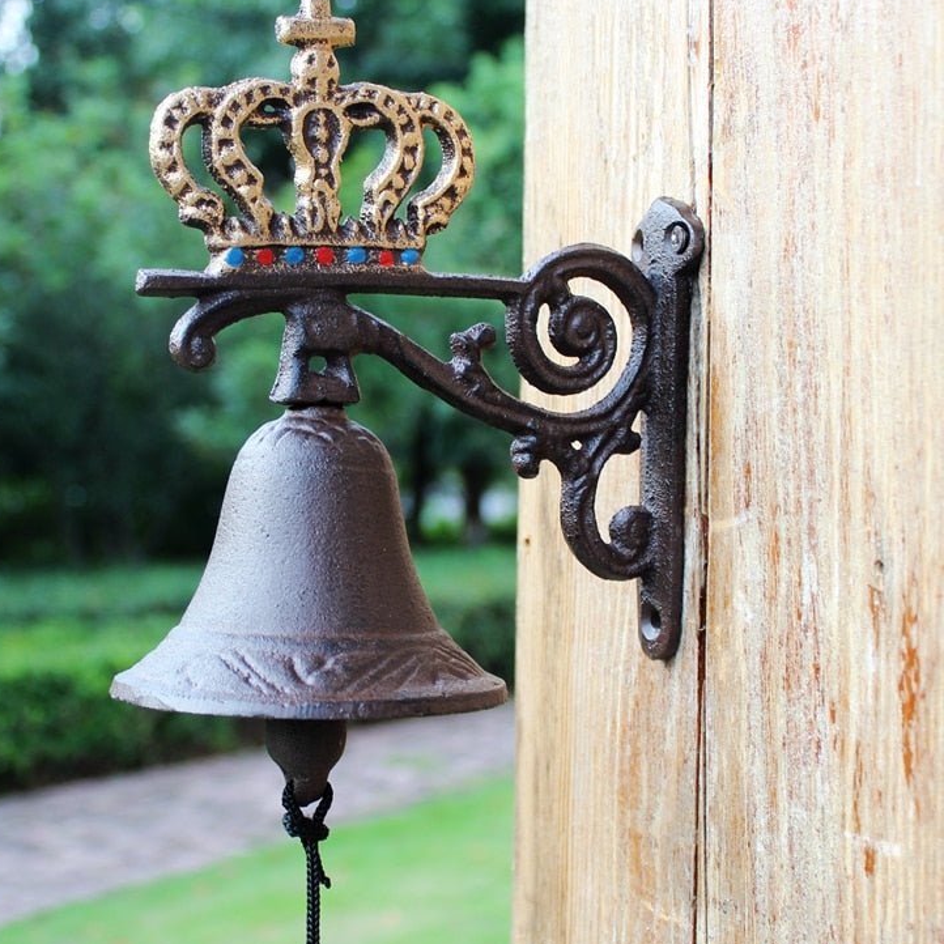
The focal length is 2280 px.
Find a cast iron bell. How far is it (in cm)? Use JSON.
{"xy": [309, 603], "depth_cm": 70.9}
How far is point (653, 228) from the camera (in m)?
0.734
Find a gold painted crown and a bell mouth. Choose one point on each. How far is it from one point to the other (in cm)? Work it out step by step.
Gold painted crown: at (314, 160), depth ~ 69.7 cm
Bell mouth: at (307, 675), depth ~ 68.4 cm
Gap across the image ~ 15.6 cm
Depth gap = 69.7 - 68.4 = 1.3 cm
Total distance = sqrt(gap across the image**2 + depth gap**2) = sqrt(15.6**2 + 1.3**2) = 15.7 cm
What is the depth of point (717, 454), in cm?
71.3
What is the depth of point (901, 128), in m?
0.628
